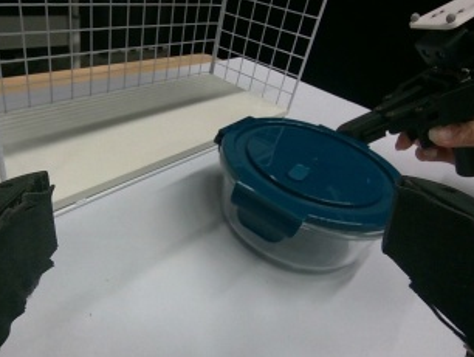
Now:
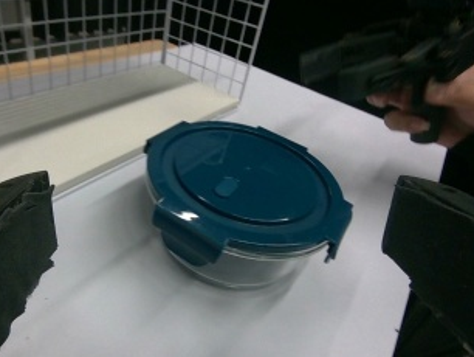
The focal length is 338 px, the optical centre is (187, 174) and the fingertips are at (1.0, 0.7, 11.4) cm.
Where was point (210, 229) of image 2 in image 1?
[289, 206]
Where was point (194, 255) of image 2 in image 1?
[270, 230]
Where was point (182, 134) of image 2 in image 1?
[250, 126]
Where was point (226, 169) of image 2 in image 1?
[296, 158]
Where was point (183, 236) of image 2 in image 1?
[261, 212]
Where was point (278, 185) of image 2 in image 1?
[345, 175]
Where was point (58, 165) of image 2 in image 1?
[119, 158]
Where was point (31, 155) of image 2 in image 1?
[93, 149]
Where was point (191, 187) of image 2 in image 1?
[265, 170]
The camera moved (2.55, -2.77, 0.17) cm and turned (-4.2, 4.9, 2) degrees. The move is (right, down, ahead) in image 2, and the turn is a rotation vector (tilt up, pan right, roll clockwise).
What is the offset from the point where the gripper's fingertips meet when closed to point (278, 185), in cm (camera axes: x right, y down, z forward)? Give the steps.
In image 1: (345, 175)
Lens distortion: small
With the camera's turn undone = (345, 175) rotated by (4.2, -4.9, -2) degrees = (311, 146)
Parallax in y = 146 − 185 = -39 px
Pixels from centre = 146 − 174 = -28 px
Depth = (focal length × move down − pixels from centre × move ahead) ÷ parallax = (338 × (-2.77) − (-28) × 0.17) ÷ (-39) = (-936.26 − (-4.76)) ÷ (-39) = -931.5 ÷ (-39) = 23.9 cm
Right of the camera = (x − centre x) × depth ÷ focal length = (278 − 187) × 23.9 ÷ 338 = 6.4 cm
Down from the camera = (y − centre y) × depth ÷ focal length = (185 − 174) × 23.9 ÷ 338 = 0.8 cm
From the fingertips = (right, down, depth) − fingertips = (6.4, 0.8, 23.9) − (1.0, 0.7, 11.4) = (5.4, 0.1, 12.5) cm
Between the fingers? no
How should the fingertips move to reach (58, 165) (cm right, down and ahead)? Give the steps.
In image 1: (119, 158)
Lens distortion: small
With the camera's turn undone = (119, 158) rotated by (4.2, -4.9, -2) degrees = (87, 135)
Parallax in y = 135 − 165 = -30 px
Pixels from centre = 135 − 174 = -39 px
Depth = (focal length × move down − pixels from centre × move ahead) ÷ parallax = (338 × (-2.77) − (-39) × 0.17) ÷ (-30) = (-936.26 − (-6.63)) ÷ (-30) = -929.63 ÷ (-30) = 31.0 cm
Right of the camera ≈ -12.0 cm
Down from the camera ≈ -0.8 cm
From the fingertips = (right, down, depth) − fingertips = (-12.0, -0.8, 31.0) − (1.0, 0.7, 11.4) = (-13.0, -1.5, 19.6) cm
Between the fingers? no
